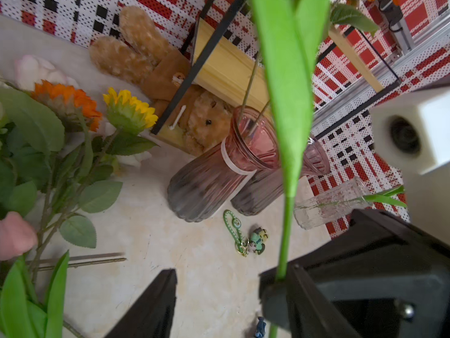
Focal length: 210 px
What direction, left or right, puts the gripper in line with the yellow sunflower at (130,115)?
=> Left.
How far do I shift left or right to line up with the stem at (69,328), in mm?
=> Left: 182 millimeters.
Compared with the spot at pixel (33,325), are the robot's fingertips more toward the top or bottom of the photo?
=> Top.
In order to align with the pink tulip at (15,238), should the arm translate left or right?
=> Left.
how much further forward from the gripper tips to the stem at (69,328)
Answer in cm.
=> 6.6 centimeters.
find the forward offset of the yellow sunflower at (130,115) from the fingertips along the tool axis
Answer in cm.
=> 26.3 centimeters.
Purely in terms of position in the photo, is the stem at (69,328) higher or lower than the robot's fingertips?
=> Lower.
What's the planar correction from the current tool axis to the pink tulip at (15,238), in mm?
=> Left: 224 millimeters and down: 74 millimeters.
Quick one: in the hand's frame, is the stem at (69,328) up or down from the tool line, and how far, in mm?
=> Down: 173 millimeters.
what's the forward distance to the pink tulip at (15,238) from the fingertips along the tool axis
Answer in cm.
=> 9.4 centimeters.
